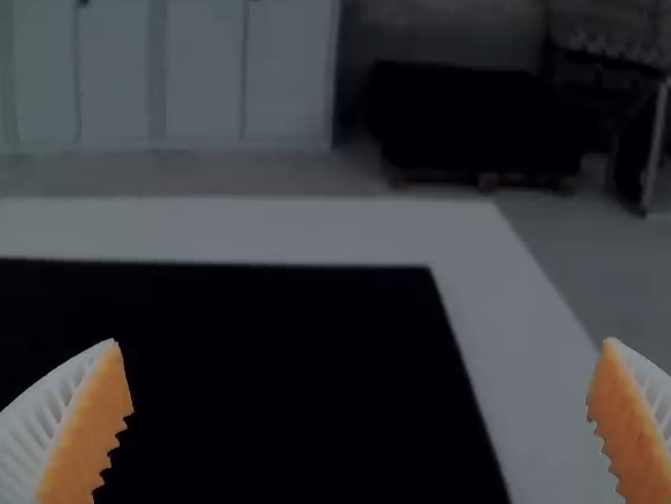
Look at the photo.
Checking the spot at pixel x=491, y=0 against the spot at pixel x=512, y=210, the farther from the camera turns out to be the spot at pixel x=491, y=0.
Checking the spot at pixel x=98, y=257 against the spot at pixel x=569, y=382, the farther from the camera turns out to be the spot at pixel x=98, y=257.
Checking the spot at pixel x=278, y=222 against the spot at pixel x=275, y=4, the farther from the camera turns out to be the spot at pixel x=275, y=4.
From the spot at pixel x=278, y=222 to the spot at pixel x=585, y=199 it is nine feet.
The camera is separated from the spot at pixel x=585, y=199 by eleven feet.
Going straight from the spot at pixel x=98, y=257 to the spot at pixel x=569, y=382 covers two feet.
